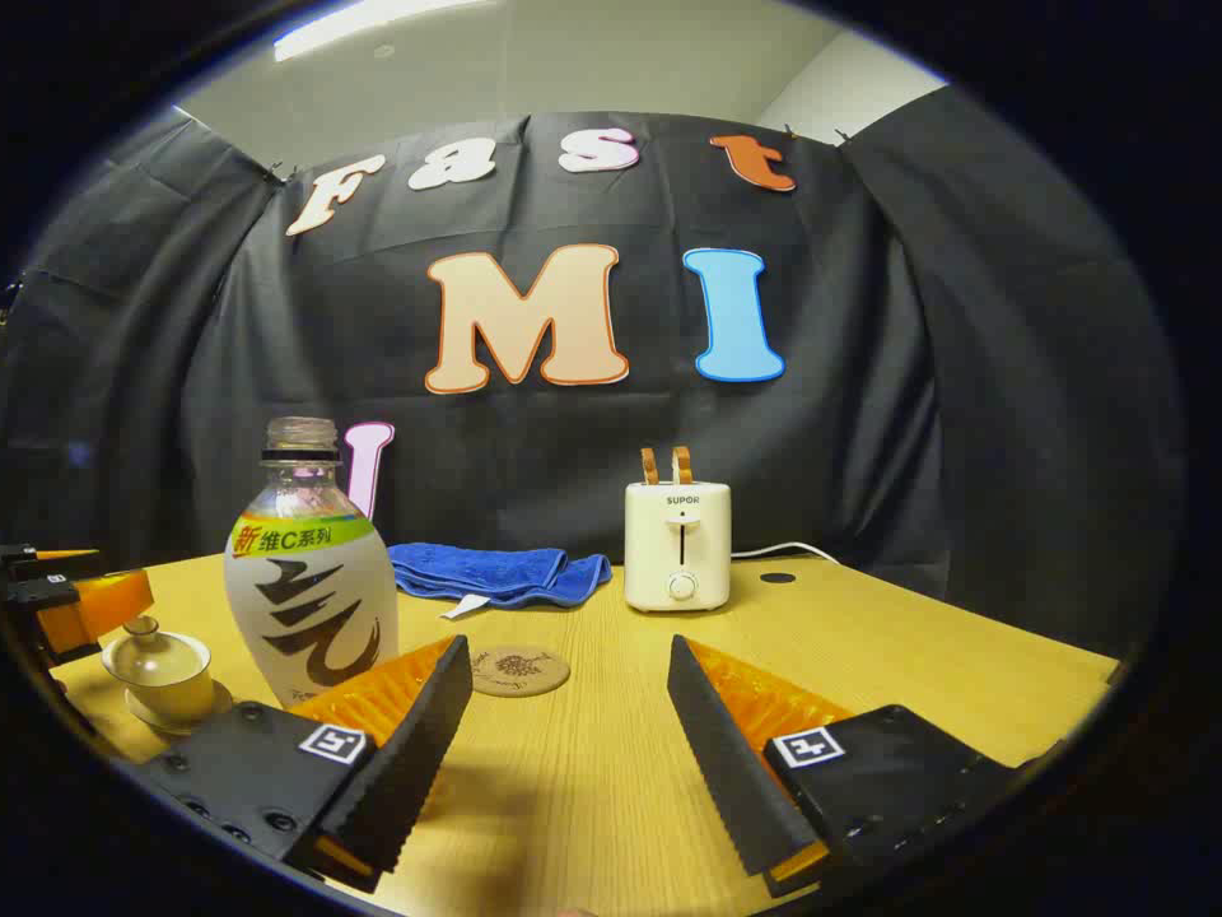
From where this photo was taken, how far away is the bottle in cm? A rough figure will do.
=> Roughly 9 cm.
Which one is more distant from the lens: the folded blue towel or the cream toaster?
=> The folded blue towel.
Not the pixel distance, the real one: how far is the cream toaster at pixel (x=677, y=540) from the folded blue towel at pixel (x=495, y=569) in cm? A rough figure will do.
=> Roughly 24 cm.
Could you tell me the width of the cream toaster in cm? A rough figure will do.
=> Roughly 10 cm.
